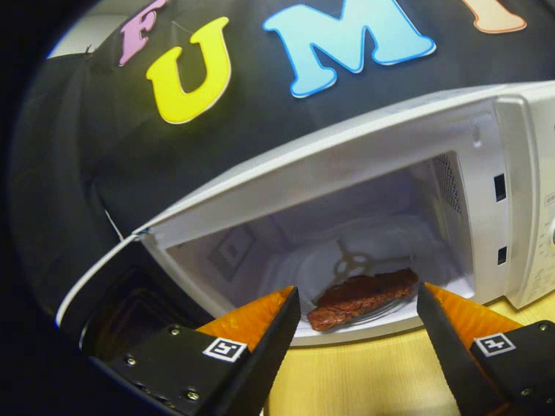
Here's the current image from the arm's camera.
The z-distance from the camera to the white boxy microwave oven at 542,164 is 6.0 cm.
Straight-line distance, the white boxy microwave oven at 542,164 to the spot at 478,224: 6.3 cm.
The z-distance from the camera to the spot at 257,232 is 40.5 cm.
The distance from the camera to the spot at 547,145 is 5.4 cm.
